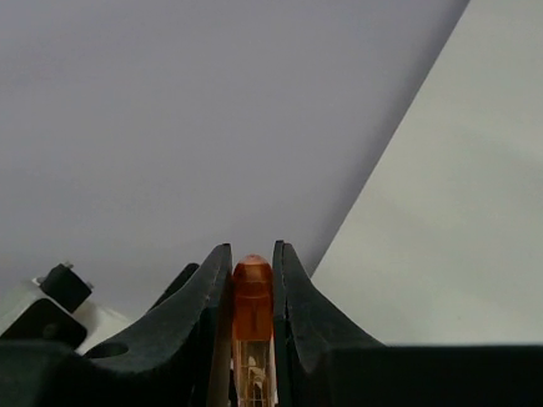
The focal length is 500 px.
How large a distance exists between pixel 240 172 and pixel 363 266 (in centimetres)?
20.6

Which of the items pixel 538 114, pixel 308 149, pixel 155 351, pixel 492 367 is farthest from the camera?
pixel 308 149

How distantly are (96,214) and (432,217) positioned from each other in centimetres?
41.5

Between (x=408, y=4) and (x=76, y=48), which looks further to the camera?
(x=408, y=4)

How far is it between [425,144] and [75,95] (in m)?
0.425

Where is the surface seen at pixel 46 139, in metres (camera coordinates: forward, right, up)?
(0.576, -0.264, 0.076)

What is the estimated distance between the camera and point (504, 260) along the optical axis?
1.530 feet

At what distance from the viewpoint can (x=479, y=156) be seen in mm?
535

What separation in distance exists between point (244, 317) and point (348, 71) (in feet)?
1.871

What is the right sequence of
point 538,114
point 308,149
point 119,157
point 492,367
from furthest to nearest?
1. point 308,149
2. point 119,157
3. point 538,114
4. point 492,367

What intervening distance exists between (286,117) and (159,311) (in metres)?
0.582

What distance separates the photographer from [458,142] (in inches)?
22.32

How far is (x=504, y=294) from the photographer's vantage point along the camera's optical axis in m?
0.455

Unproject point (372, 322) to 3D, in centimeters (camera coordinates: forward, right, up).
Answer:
(59.0, 12.0, -14.2)

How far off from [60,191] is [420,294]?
1.453 ft

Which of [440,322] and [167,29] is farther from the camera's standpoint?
[167,29]

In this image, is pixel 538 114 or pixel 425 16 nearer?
pixel 538 114

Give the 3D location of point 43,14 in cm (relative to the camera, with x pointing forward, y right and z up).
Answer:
(51.9, -24.4, 20.2)

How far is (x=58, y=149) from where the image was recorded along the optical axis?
0.585 m

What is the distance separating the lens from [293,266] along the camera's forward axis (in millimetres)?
122

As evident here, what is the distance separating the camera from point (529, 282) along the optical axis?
437 mm

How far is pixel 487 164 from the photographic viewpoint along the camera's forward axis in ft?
1.712

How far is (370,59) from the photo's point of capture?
0.655m
